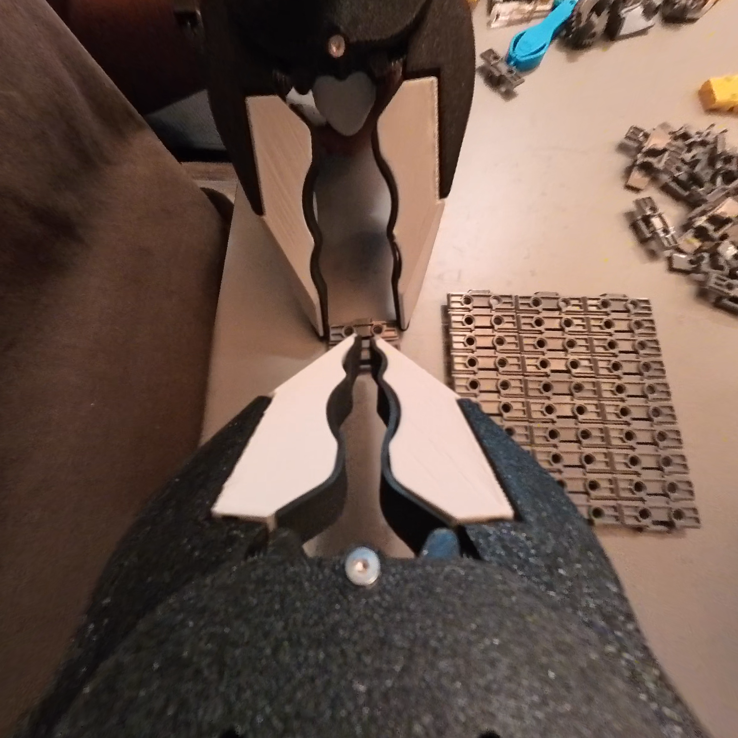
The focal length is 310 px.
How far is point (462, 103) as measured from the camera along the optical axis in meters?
0.12

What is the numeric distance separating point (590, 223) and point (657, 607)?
0.21m

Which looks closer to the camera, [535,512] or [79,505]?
[535,512]

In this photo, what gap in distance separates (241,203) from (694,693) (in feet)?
1.11

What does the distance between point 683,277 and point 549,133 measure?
0.423 feet

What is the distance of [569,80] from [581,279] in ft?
0.54

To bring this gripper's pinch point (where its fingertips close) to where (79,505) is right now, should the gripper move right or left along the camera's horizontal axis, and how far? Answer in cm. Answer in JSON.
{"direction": "left", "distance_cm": 11.9}

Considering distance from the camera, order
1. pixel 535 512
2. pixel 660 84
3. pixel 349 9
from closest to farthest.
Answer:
pixel 535 512 → pixel 349 9 → pixel 660 84

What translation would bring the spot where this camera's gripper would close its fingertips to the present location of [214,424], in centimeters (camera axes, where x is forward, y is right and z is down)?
(1.0, -8.2, 4.3)

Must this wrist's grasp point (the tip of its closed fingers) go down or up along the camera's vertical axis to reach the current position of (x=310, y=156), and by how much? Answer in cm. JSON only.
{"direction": "up", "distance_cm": 7.2}

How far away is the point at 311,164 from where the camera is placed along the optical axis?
12.8cm

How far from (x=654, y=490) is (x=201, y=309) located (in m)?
0.25

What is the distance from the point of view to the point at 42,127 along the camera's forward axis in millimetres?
135

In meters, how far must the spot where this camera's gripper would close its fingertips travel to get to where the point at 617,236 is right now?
0.18

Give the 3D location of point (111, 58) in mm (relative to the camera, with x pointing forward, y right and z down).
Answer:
(226, -188, -227)

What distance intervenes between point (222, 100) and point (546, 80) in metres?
0.24

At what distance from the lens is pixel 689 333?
0.586ft

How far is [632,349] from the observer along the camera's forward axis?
16.9 cm

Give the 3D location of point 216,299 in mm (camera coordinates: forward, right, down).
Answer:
(183, -90, -41)

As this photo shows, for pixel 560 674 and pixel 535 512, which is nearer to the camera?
pixel 560 674

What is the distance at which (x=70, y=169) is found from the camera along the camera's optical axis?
0.15 metres

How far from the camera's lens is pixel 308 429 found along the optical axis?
0.276 ft

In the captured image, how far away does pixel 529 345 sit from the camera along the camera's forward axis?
16.9 cm

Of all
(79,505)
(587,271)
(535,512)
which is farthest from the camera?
(587,271)

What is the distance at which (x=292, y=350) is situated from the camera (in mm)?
174

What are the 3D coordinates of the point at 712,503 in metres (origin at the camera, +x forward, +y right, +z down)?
(0.155, 0.172, 0.067)

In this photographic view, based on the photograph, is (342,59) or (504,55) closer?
(342,59)
